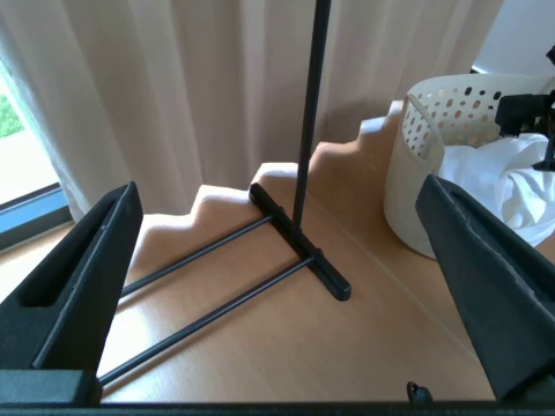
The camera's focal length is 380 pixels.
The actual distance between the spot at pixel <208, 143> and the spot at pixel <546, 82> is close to 0.808 m.
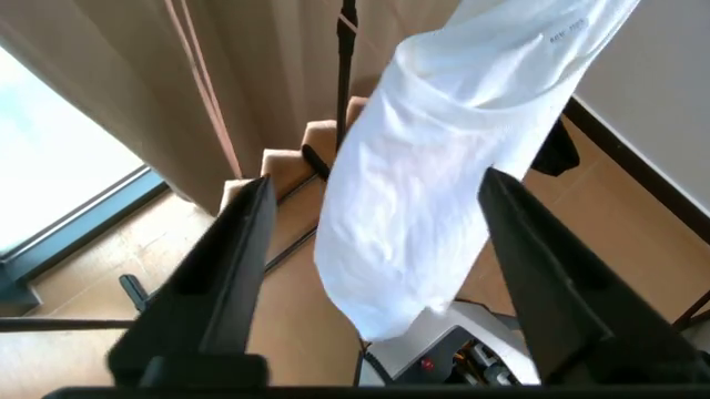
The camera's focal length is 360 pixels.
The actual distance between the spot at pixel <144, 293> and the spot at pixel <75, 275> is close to 0.254 m.
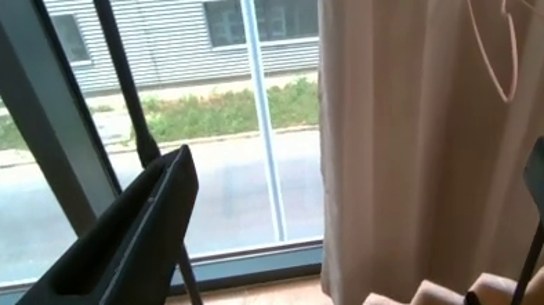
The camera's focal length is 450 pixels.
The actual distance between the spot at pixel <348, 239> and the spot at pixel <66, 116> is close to 0.741 m.
